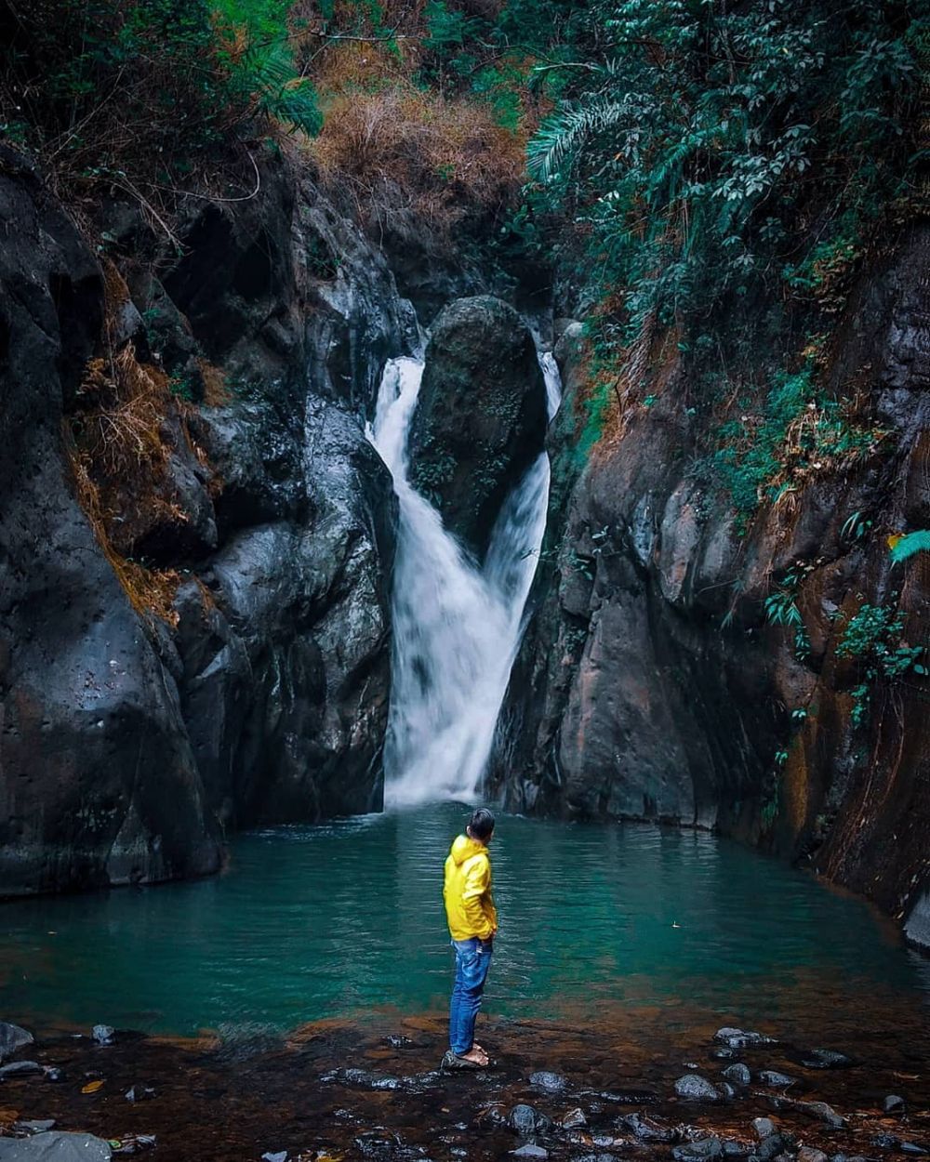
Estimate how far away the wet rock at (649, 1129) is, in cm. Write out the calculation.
Edges: (621, 1118), (676, 1139)
Physical size ≈ 24.7 cm
Apparent size = √((676 - 621)² + (1139 - 1118)²) = 59 px
Focal length ≈ 1080 px
Depth = focal length · physical size / apparent size = 1080 · 24.7 / 59 = 452.1 cm
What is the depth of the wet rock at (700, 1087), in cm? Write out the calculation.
Edges: (674, 1087), (718, 1092)
Physical size ≈ 20.5 cm
Apparent size = √((718 - 674)² + (1092 - 1087)²) = 44 px
Depth = focal length · physical size / apparent size = 1080 · 20.5 / 44 = 503.2 cm
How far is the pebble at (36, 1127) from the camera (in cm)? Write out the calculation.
Edges: (12, 1129), (55, 1126)
Physical size ≈ 17.8 cm
Apparent size = √((55 - 12)² + (1129 - 1126)²) = 43 px
Depth = focal length · physical size / apparent size = 1080 · 17.8 / 43 = 447.1 cm
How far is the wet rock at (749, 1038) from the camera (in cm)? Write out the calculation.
Edges: (715, 1032), (776, 1044)
Physical size ≈ 32.7 cm
Apparent size = √((776 - 715)² + (1044 - 1032)²) = 62 px
Depth = focal length · physical size / apparent size = 1080 · 32.7 / 62 = 569.6 cm
